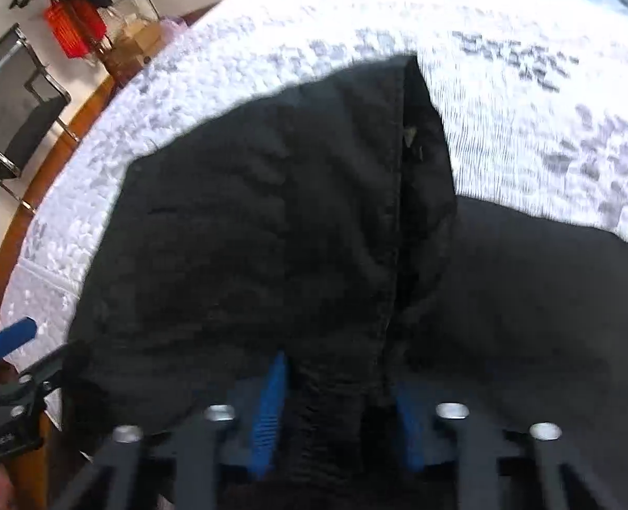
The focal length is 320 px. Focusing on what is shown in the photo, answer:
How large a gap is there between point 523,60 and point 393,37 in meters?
0.174

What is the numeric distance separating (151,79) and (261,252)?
544 mm

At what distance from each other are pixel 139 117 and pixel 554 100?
53.4cm

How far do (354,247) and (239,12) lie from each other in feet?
2.382

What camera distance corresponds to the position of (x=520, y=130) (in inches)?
8.88

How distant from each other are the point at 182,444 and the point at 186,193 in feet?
0.433

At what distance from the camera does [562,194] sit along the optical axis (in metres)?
0.189

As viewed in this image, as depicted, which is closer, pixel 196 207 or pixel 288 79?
pixel 196 207

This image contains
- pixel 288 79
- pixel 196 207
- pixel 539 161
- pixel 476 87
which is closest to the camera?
pixel 196 207

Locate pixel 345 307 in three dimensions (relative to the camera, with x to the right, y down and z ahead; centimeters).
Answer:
(1.1, 1.8, 11.1)

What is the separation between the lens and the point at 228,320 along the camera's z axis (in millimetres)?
127

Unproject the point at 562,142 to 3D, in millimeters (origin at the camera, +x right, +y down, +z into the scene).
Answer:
(218, -105, 209)

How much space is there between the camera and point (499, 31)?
1.068 ft

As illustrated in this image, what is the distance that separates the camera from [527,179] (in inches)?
7.98

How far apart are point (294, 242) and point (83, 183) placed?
1.302 feet

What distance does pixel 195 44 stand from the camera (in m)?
0.499

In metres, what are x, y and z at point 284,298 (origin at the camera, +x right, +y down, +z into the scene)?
(-0.011, 0.017, 0.122)

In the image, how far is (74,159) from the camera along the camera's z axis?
423 mm

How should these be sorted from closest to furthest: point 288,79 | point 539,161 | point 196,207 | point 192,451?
1. point 192,451
2. point 196,207
3. point 539,161
4. point 288,79

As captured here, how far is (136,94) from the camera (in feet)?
1.496

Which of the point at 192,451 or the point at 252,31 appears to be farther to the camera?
the point at 252,31

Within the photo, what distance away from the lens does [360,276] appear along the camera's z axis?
11.1cm

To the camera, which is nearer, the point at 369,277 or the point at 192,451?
the point at 192,451
